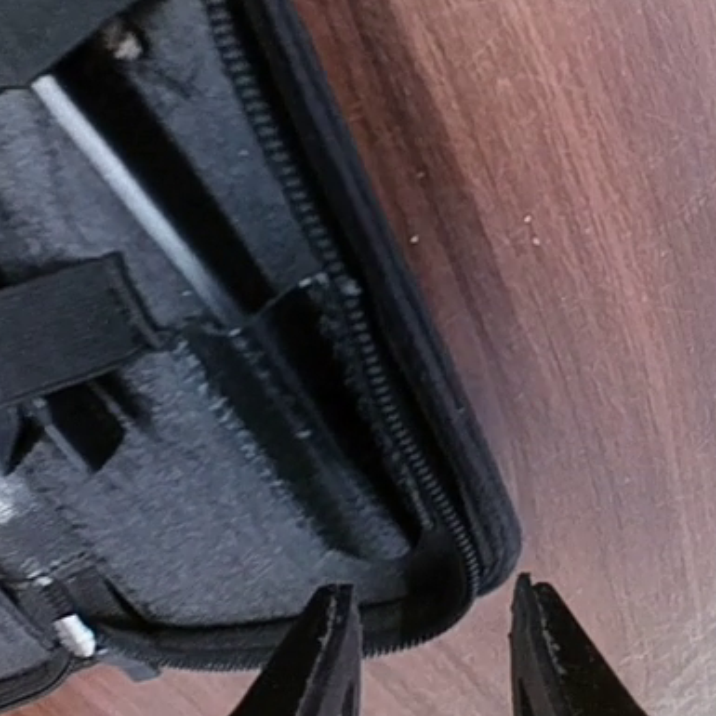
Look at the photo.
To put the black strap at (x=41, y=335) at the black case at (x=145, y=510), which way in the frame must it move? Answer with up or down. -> down
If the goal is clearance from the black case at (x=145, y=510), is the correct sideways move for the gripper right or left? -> right
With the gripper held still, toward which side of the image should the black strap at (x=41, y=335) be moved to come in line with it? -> right
